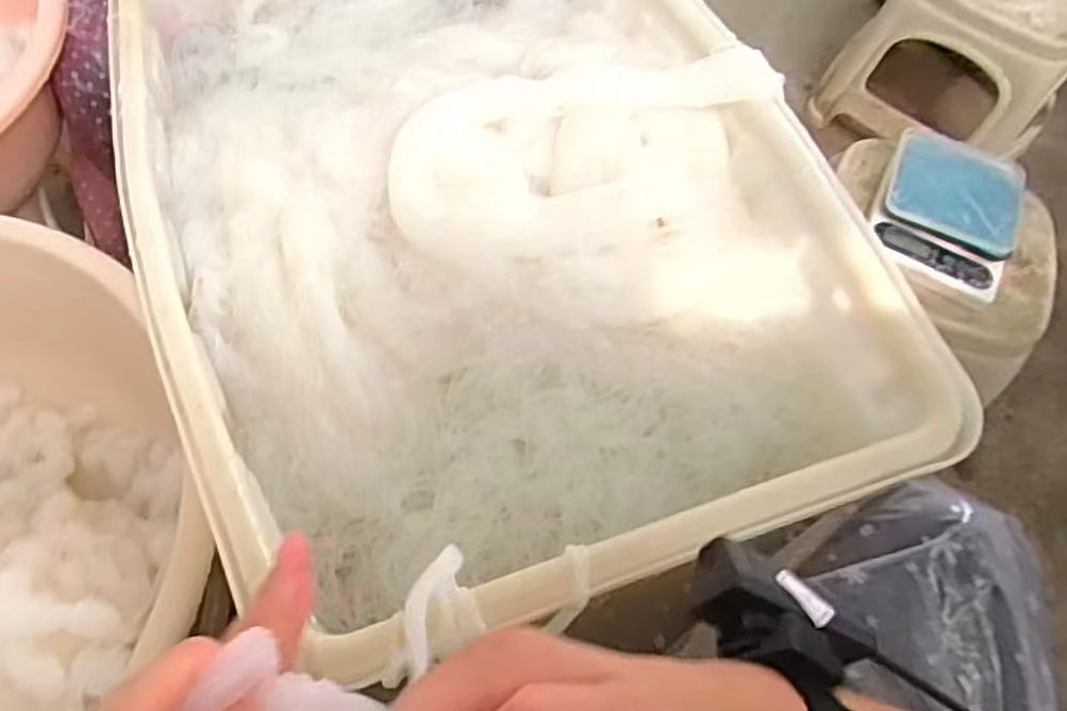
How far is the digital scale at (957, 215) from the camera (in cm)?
80.9
